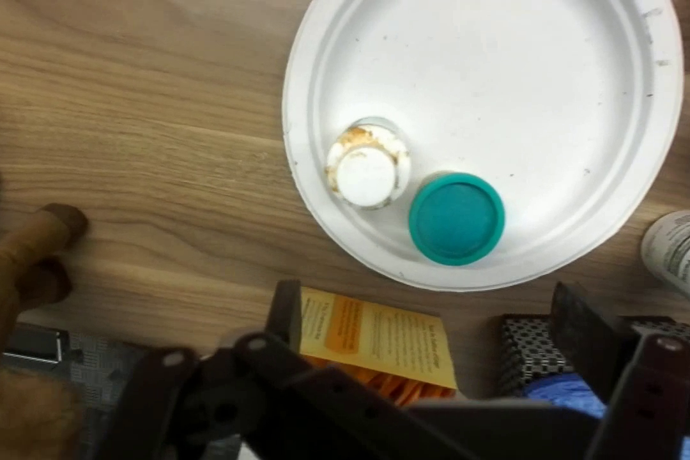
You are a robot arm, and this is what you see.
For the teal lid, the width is 5 cm.
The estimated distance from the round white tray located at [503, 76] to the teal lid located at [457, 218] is 9 cm.
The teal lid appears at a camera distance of 26 cm.
